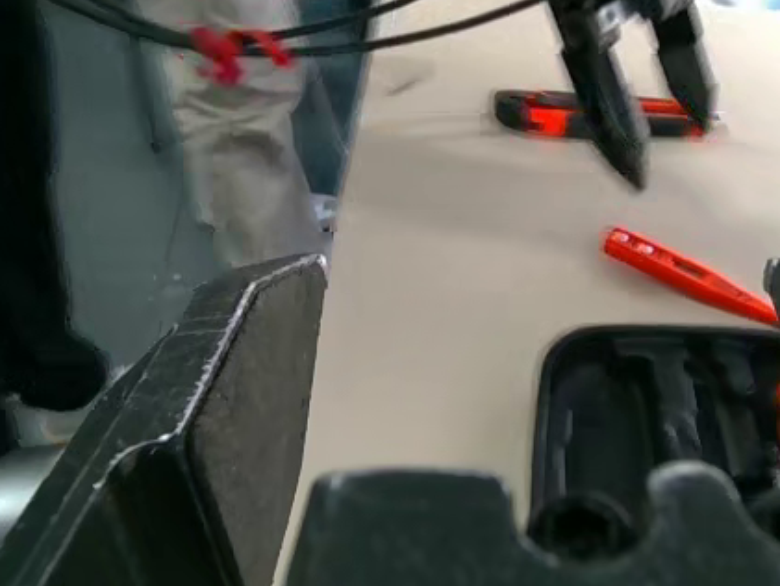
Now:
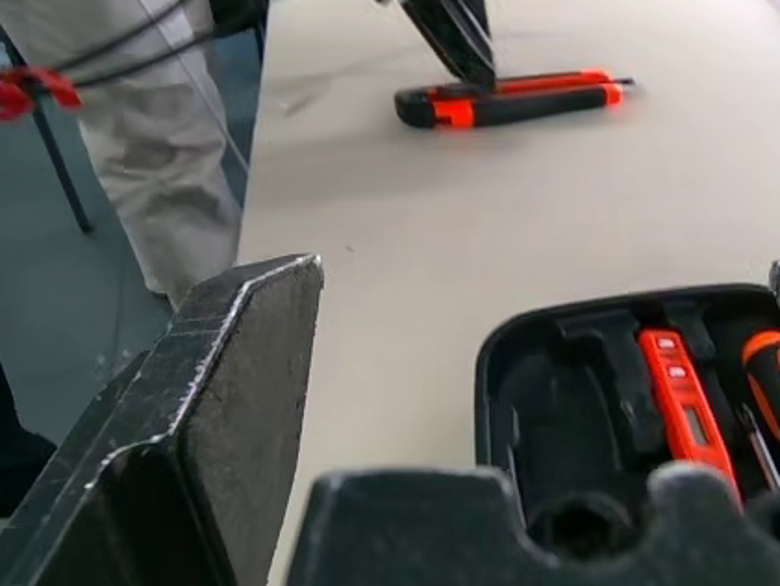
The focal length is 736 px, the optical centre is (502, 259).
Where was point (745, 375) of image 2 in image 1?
[778, 417]
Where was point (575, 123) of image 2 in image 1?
[655, 149]
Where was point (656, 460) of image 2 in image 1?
hidden
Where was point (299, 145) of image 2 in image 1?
[395, 126]
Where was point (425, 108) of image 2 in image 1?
[521, 111]
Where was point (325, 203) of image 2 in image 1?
[414, 187]
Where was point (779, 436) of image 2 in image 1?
out of view
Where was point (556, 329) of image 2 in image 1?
[613, 346]
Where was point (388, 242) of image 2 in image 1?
[468, 234]
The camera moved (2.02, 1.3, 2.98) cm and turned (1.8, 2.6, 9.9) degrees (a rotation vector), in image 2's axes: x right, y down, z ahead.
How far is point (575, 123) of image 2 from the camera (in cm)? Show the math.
In image 1: (655, 149)
Lens distortion: small
With the camera's turn undone = (655, 149) rotated by (-1.8, -2.6, -9.9) degrees = (601, 152)
Disparity in y = 152 - 123 = 29 px
Pixels from centre = 152 - 259 = -107 px
Depth = (focal length * move down - pixels from centre * move ahead) / disparity = (736 * 1.3 - (-107) * 2.98) / 29 = (956.8 - (-318.86)) / 29 = 1275.66 / 29 = 44.0 cm
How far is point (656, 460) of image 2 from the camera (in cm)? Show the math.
In image 1: hidden, so can't triangulate
Depth by eye: about 25.4 cm
